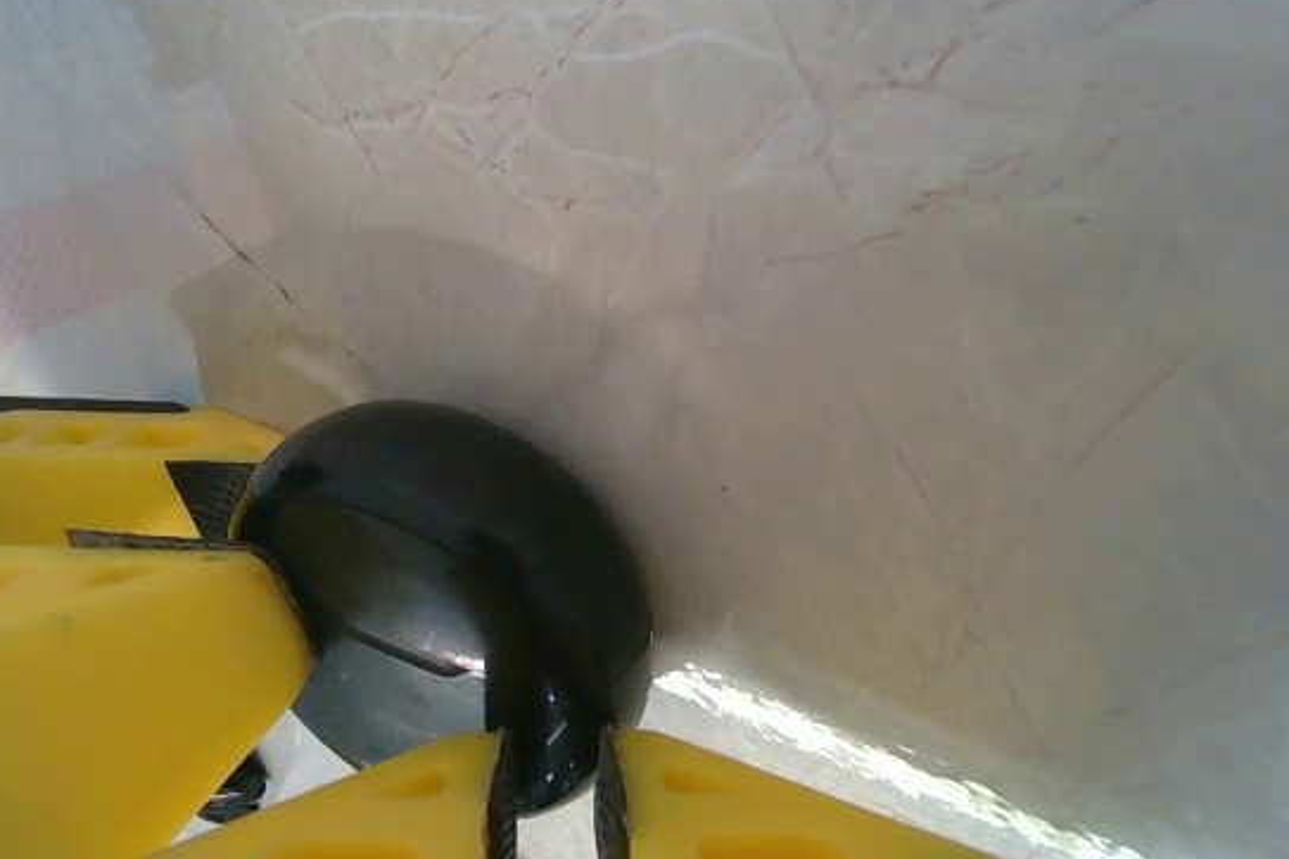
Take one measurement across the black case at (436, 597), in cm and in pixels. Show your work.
True span ≈ 4.7 cm
Edge pixels: (232, 537), (646, 659)
Span in the image = √((646 - 232)² + (659 - 537)²) = 432 px
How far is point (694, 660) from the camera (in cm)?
10.0
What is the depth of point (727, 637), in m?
0.095
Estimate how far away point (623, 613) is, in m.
0.089
